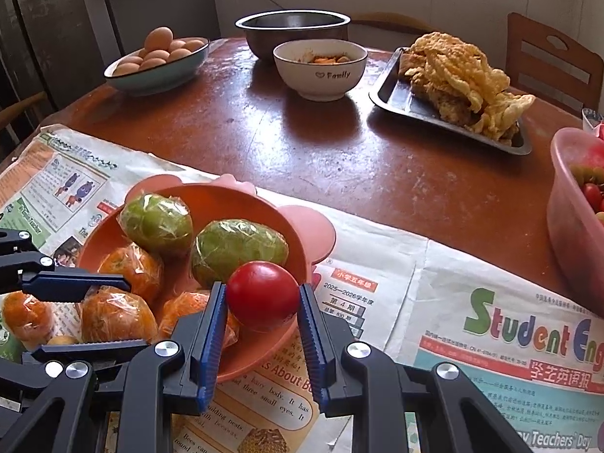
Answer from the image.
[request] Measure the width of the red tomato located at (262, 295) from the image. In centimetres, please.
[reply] 2.9
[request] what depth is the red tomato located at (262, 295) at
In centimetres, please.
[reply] 10.8
